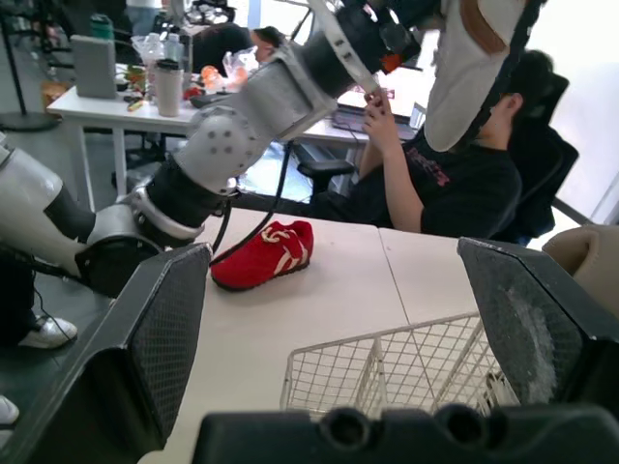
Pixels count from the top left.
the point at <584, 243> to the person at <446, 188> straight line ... 0.817 m
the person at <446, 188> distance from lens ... 0.942 m
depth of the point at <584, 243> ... 0.163 m
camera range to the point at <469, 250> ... 0.100 m
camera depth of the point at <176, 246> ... 0.325 m
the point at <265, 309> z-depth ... 0.494 m
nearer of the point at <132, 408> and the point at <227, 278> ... The point at <132, 408>
